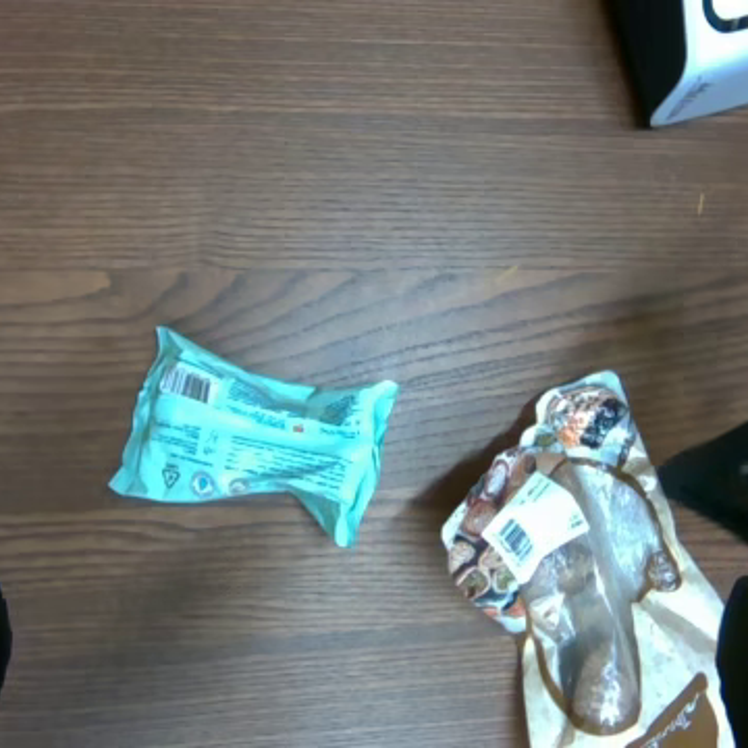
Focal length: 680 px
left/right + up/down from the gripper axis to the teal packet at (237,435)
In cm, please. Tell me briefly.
Go 5.5 cm left and 9.4 cm down.
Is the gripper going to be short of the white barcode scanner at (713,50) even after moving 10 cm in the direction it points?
Yes
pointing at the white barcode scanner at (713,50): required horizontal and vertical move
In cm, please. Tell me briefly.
18.6 cm right and 7.1 cm up should do it.
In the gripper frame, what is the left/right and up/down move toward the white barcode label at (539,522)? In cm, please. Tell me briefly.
The gripper should go 9.6 cm right and 15.0 cm down.
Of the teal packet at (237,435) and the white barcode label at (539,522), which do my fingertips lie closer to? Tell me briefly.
The teal packet is the closer one.
